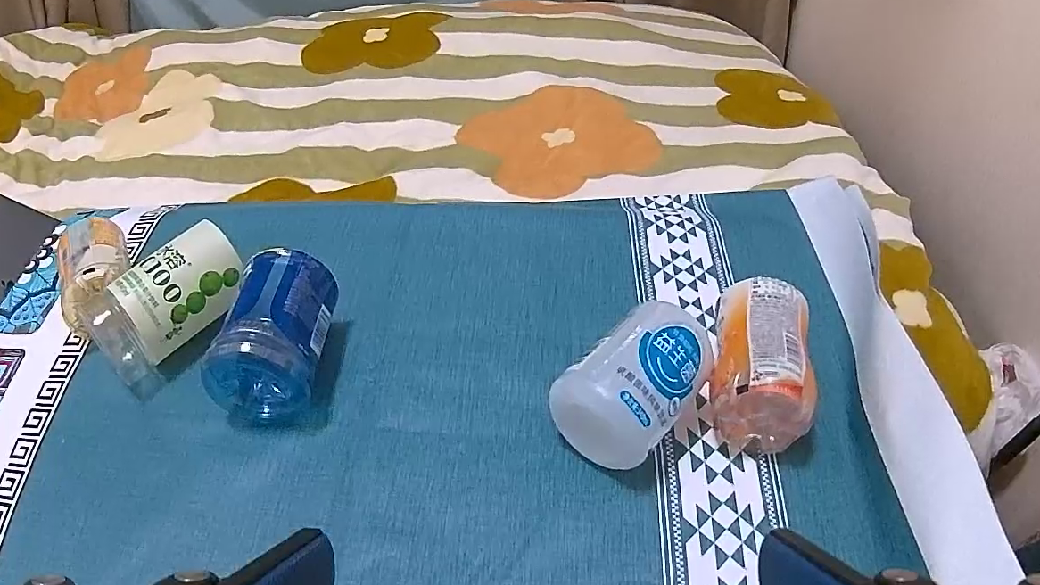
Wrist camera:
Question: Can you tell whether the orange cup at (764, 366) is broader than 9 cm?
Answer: no

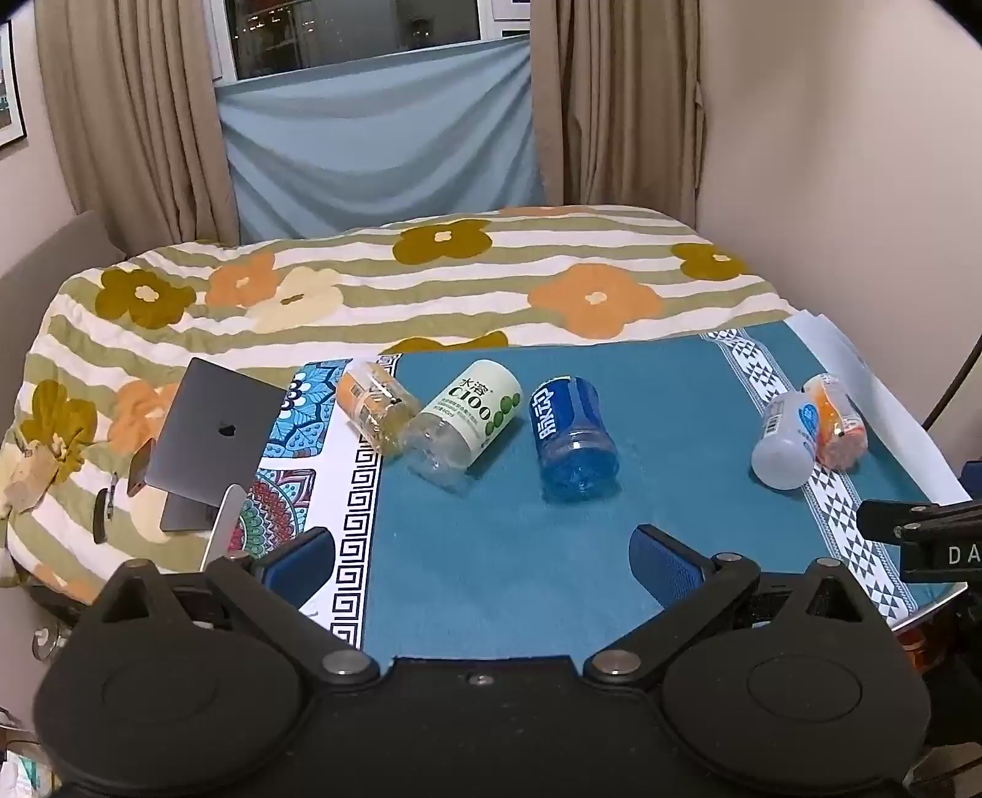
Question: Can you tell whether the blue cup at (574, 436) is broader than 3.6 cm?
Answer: yes

